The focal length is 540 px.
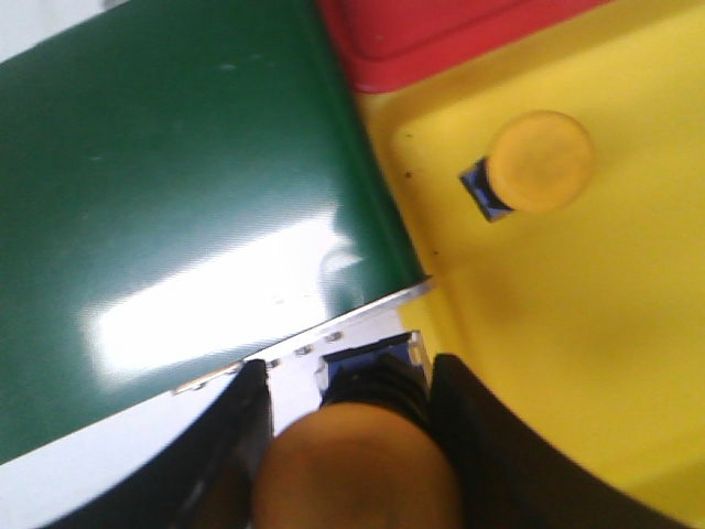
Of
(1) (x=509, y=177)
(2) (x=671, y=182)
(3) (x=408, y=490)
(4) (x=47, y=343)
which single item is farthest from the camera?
(2) (x=671, y=182)

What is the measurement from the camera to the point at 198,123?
215 mm

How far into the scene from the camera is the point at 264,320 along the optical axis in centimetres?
21.6

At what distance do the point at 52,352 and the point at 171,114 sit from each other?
0.11 m

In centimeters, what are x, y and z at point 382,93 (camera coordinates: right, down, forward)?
(1.5, -7.2, 24.8)

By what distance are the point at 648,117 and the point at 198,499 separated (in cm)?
27.9

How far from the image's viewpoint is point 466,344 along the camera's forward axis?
0.28 m

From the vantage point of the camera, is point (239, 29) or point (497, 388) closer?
point (239, 29)

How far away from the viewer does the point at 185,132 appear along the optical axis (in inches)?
8.49

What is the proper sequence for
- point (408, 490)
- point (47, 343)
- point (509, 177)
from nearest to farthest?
1. point (408, 490)
2. point (509, 177)
3. point (47, 343)

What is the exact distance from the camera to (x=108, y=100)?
21.7 centimetres

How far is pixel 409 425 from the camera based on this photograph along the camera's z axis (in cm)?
9.1

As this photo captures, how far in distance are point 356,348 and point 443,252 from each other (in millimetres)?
153

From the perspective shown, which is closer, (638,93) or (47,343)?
(47,343)

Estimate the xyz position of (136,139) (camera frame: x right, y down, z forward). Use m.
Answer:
(-0.085, -0.045, 0.217)

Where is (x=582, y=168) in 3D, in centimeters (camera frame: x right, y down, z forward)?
(8.5, -3.0, 19.9)

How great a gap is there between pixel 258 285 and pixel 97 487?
17.4cm

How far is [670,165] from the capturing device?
269mm

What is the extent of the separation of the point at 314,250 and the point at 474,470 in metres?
0.14

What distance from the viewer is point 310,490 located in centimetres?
8.4

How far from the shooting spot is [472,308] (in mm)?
279

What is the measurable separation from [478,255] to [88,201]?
0.18 meters

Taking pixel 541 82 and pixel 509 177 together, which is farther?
pixel 541 82
